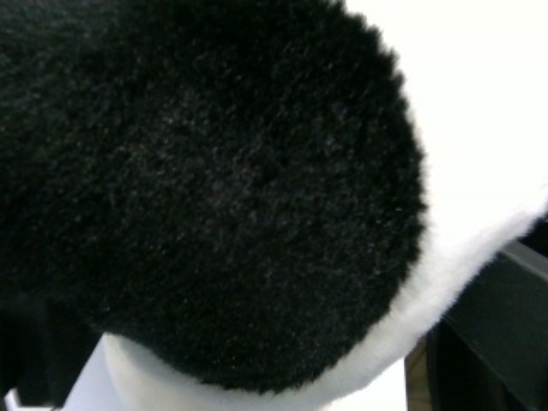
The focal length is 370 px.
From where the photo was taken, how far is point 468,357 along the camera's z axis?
1.111 ft

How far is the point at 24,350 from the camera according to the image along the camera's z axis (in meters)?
0.065

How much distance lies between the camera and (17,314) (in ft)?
0.211

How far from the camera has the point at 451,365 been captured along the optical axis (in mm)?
347

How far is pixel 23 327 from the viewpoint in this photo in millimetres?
65

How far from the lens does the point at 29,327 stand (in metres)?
0.064
